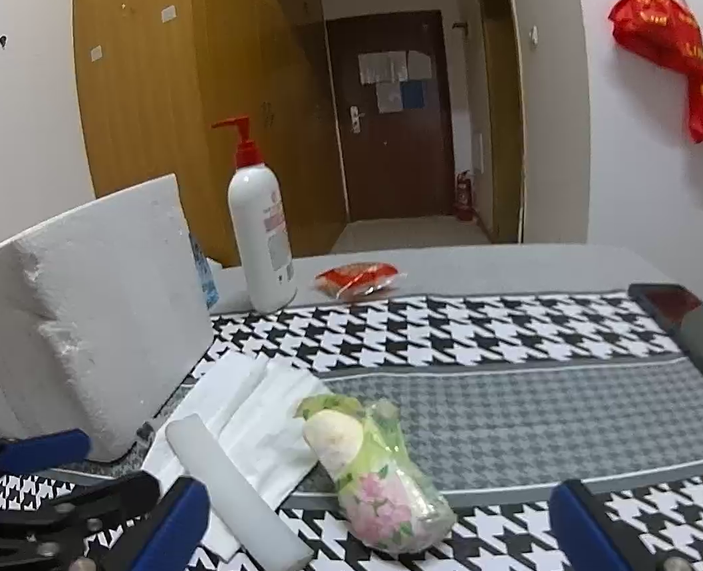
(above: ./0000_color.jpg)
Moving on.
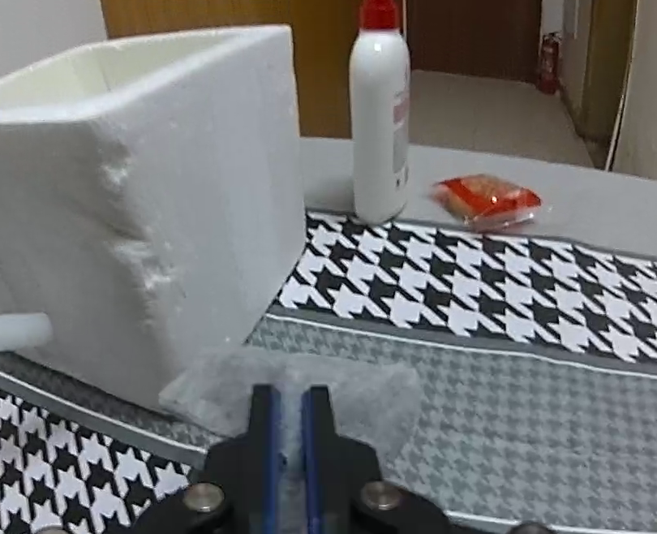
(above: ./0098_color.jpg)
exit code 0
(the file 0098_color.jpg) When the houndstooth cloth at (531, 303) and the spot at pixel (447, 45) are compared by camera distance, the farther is the spot at pixel (447, 45).
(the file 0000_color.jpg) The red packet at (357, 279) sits 39.6cm from the camera.
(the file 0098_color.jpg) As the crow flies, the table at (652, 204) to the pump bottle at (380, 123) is 28.5cm.
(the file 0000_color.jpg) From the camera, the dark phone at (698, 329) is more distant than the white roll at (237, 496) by 8.5cm.
